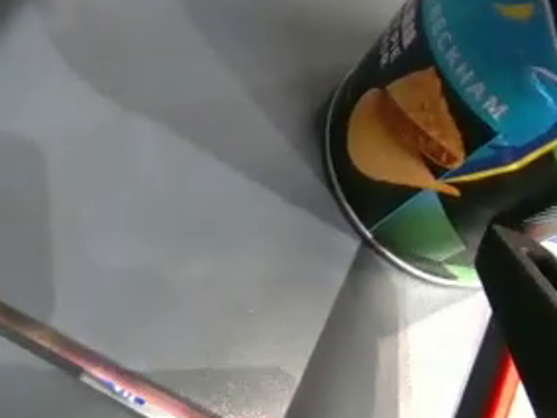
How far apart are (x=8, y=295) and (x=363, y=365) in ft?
0.26

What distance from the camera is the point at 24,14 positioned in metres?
0.16

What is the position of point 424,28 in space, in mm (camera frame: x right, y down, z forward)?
(26, -32, 125)

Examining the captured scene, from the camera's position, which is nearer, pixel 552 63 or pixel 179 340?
pixel 552 63

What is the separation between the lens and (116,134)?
151 millimetres

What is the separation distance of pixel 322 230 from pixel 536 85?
0.06 meters

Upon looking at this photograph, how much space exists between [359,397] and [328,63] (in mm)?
85

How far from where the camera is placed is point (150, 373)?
132 mm

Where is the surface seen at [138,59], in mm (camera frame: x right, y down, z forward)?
(-35, -36, 159)

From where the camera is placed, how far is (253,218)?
152 millimetres

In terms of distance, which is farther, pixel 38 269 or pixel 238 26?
pixel 238 26

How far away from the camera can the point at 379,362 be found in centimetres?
14.8

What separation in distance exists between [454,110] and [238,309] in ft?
0.20

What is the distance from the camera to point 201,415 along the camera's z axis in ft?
0.43

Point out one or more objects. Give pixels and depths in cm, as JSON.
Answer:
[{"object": "can", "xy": [501, 106], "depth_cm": 11.2}]

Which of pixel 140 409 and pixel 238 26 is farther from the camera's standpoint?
pixel 238 26

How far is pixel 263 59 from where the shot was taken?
169 millimetres

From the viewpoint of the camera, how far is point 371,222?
0.505 feet
